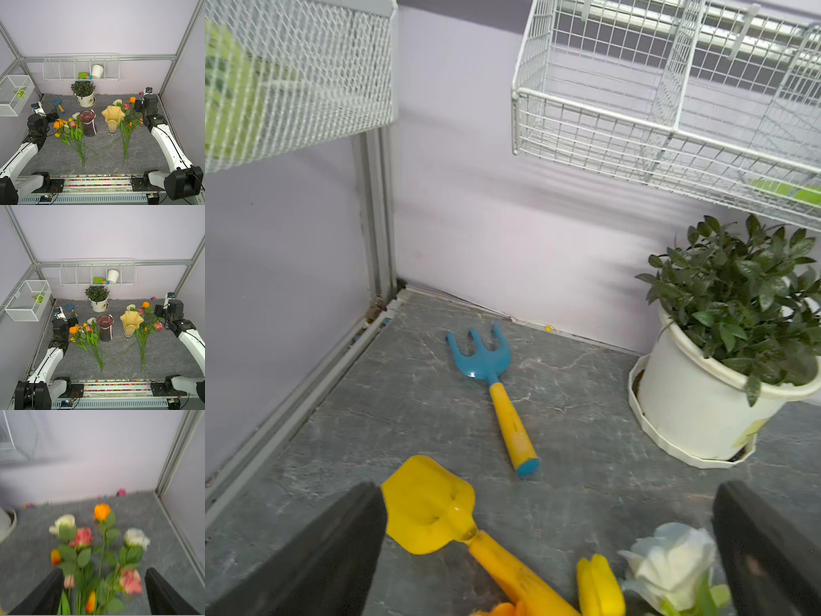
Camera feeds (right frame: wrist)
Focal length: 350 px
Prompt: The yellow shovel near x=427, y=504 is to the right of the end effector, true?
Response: No.

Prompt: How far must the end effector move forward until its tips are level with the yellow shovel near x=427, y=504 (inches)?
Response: Around 5.1 in forward.

